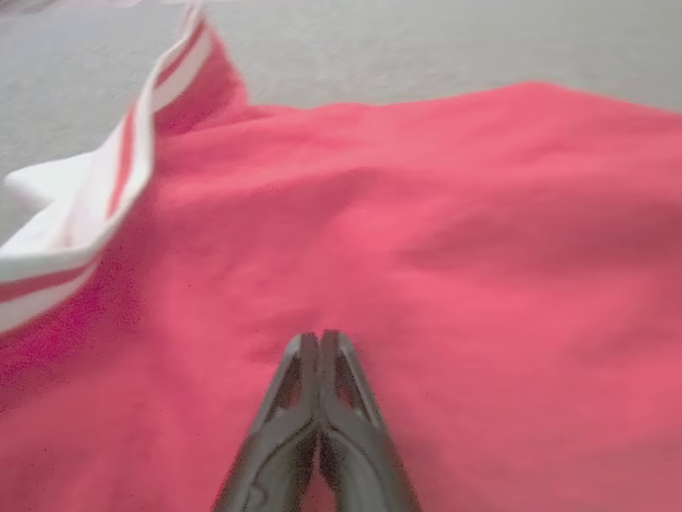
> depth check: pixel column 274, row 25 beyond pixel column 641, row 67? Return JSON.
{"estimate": true}
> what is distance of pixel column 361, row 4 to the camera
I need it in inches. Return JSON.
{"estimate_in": 12.8}
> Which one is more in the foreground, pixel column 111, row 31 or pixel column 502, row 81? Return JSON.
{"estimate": "pixel column 502, row 81"}
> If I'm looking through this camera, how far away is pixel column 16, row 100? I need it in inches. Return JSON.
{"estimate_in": 11.0}
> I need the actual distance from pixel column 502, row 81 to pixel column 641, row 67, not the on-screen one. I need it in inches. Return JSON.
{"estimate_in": 2.4}
